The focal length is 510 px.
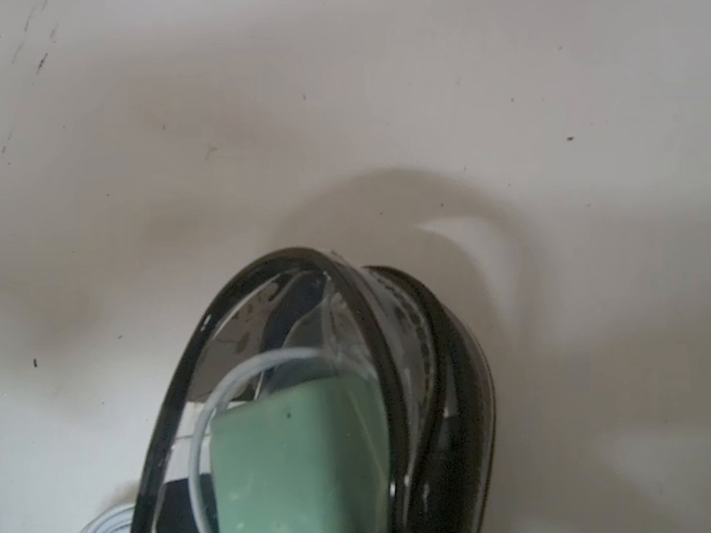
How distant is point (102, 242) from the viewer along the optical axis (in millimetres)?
209

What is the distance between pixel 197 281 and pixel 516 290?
109mm

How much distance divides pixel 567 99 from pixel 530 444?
0.081m

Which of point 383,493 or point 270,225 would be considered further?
point 270,225

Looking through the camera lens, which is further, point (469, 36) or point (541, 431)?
point (469, 36)

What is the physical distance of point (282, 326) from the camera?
13.5 cm

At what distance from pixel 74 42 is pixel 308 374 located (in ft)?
0.665

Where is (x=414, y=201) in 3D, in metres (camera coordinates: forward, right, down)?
(0.144, 0.017, -0.017)

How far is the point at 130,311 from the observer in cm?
19.4

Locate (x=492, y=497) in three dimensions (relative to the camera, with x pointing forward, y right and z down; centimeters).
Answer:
(12.2, 3.4, 5.3)

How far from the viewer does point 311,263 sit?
13.3 cm

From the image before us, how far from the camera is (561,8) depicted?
13.3cm

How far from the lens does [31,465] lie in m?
0.208

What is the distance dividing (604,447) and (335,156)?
0.346 feet

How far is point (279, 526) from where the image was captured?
0.117 metres

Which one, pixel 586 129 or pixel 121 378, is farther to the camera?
pixel 121 378

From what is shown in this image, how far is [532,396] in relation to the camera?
12.1cm
